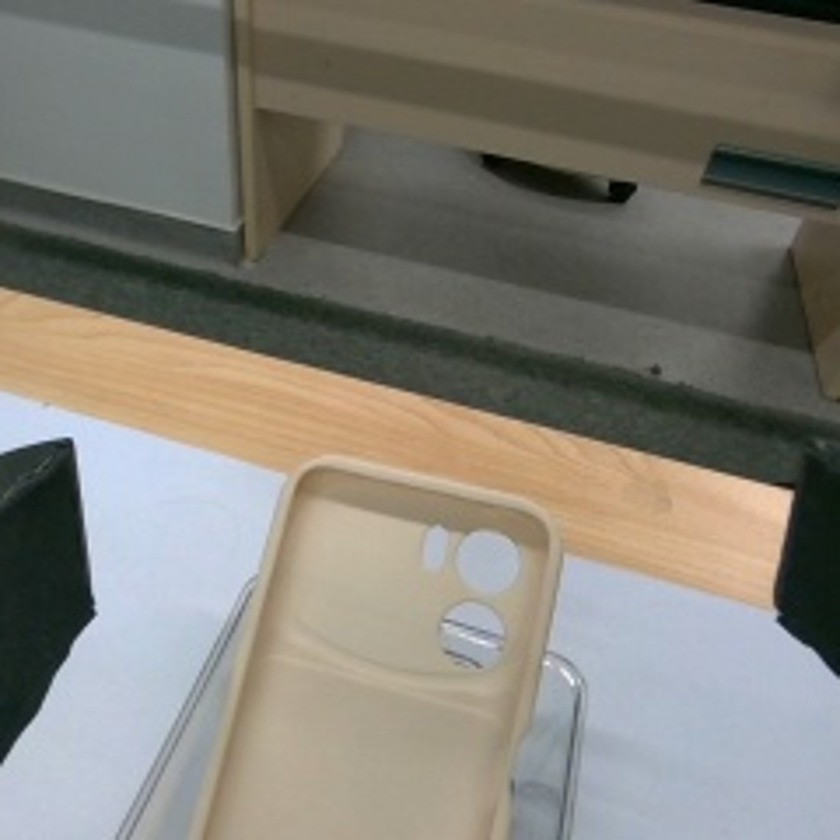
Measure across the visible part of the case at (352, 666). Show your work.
Actual size ≈ 7.9 cm
Edge pixels: (243, 642), (530, 706)
Apparent size = √((530 - 243)² + (706 - 642)²) = 294 px
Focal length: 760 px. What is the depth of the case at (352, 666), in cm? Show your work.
Distance = focal length · actual size / apparent size = 760 · 7.9 / 294 = 20.4 cm
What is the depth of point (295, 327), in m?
1.474
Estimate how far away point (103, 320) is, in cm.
45.6
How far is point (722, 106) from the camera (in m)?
1.136
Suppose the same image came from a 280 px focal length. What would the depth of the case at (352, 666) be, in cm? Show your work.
Distance = focal length · actual size / apparent size = 280 · 7.9 / 294 = 7.5 cm
